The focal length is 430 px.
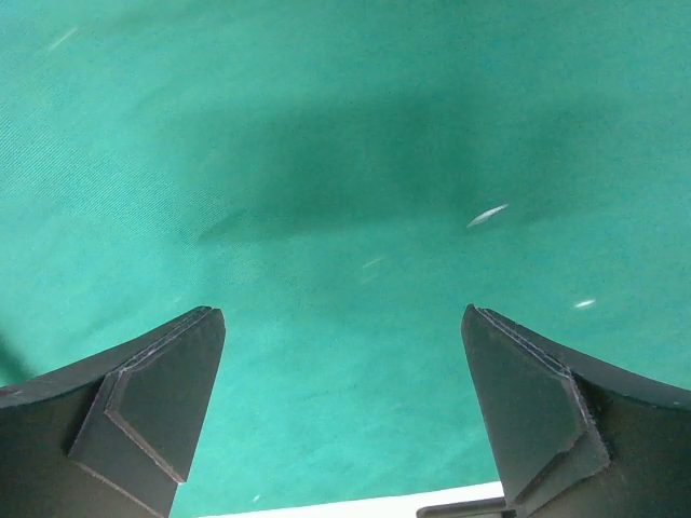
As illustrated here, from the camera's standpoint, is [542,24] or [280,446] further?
[280,446]

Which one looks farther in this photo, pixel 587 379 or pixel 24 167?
pixel 24 167

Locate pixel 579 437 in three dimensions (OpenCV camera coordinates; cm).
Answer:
(4.4, 3.3, 7.8)

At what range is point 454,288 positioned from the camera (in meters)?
0.194

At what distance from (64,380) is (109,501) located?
0.024 metres

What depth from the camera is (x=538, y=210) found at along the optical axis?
17.3 centimetres

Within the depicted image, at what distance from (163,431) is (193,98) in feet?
0.344

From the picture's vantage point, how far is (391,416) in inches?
9.56

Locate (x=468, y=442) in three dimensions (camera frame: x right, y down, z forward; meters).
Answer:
(0.077, 0.115, 0.261)

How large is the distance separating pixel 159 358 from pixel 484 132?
0.426ft

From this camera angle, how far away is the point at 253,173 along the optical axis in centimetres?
15.9

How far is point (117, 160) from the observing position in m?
0.154

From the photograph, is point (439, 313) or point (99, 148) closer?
point (99, 148)

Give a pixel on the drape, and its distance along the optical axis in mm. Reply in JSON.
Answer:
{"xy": [346, 194], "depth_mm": 166}

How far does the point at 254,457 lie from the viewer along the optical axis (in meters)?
0.259

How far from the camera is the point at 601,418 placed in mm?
71

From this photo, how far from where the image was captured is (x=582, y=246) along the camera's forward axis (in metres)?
0.184

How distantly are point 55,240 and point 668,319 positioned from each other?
0.286 m
